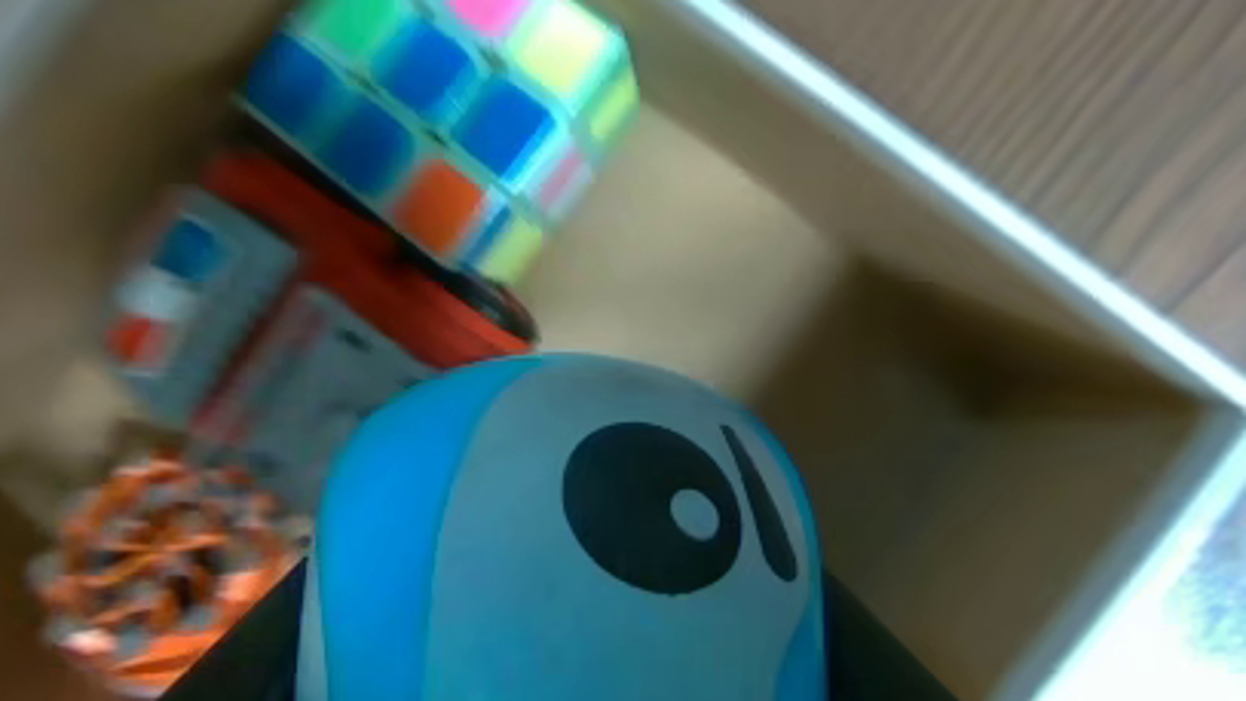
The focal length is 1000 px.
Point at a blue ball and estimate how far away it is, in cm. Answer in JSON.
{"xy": [558, 644], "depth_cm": 6.7}
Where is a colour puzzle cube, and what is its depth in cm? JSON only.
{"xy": [442, 78], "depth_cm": 19.0}
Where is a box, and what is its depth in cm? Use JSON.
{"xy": [1027, 439], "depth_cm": 19.9}
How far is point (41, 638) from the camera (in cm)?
22.1
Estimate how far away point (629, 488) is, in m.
0.08
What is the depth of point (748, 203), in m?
0.24
